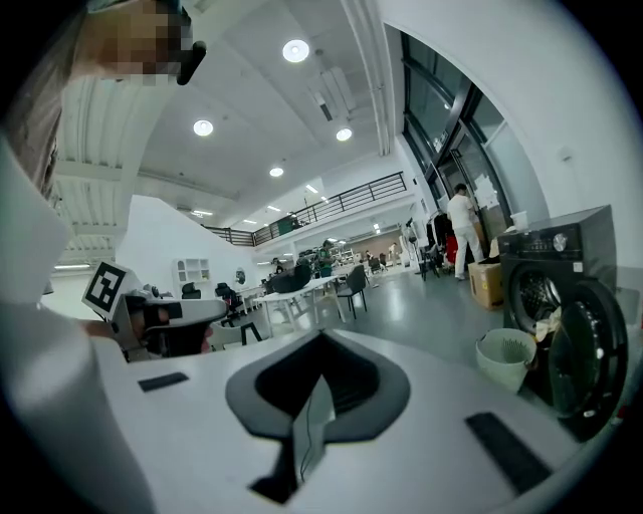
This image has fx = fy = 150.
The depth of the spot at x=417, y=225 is 4.42 metres.
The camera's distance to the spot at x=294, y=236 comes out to 6.18 metres.
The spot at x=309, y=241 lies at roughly 6.28 metres from the camera.
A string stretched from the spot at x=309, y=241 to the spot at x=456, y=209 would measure 5.09 metres.
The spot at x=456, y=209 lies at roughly 2.03 metres from the camera.
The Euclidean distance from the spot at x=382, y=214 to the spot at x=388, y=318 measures 4.42 metres.
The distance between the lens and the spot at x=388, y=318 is 1.86 metres.
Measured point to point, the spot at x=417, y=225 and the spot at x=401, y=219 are 1.12 metres apart.
